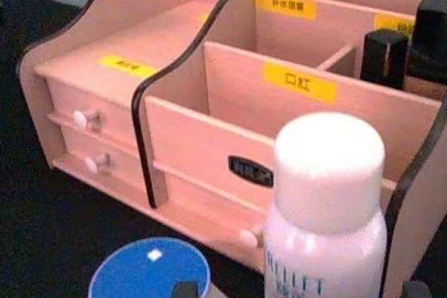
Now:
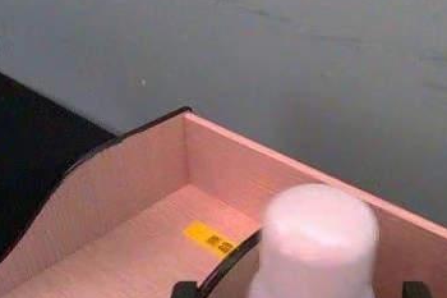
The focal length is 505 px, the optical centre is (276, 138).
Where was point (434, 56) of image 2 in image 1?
out of view
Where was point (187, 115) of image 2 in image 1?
out of view
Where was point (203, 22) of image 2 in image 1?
out of view
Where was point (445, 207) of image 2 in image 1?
hidden
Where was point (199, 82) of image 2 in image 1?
out of view
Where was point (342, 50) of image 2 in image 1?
out of view
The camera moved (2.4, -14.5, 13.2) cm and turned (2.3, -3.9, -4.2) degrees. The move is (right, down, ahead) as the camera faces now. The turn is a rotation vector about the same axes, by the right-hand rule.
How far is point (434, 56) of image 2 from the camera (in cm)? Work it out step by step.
In image 1: out of view, so can't triangulate
Depth by eye ≈ 29.6 cm
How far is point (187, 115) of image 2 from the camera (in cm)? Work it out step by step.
In image 1: out of view, so can't triangulate
Depth by eye ≈ 32.0 cm
